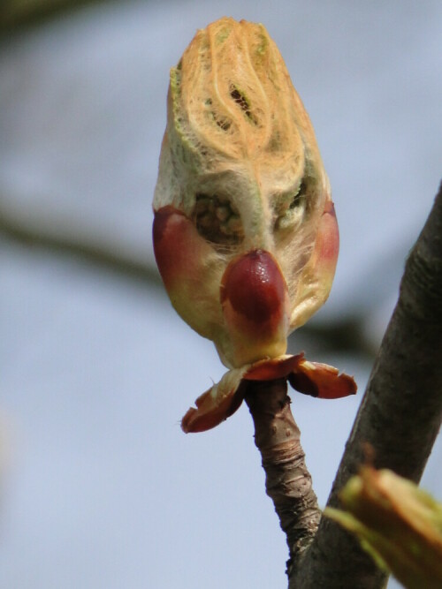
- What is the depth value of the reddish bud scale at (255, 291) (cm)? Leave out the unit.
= 20.1
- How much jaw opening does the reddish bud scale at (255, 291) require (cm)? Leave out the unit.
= 0.9
